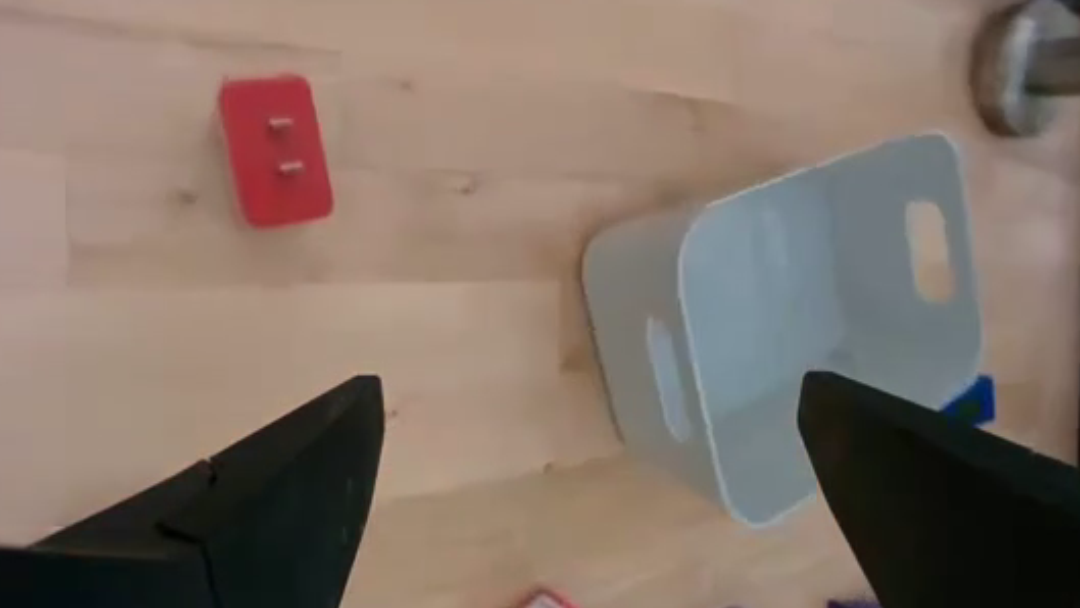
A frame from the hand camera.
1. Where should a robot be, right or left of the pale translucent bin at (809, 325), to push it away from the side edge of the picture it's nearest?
Right
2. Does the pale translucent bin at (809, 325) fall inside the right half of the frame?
Yes
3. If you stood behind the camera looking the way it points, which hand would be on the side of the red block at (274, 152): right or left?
Left
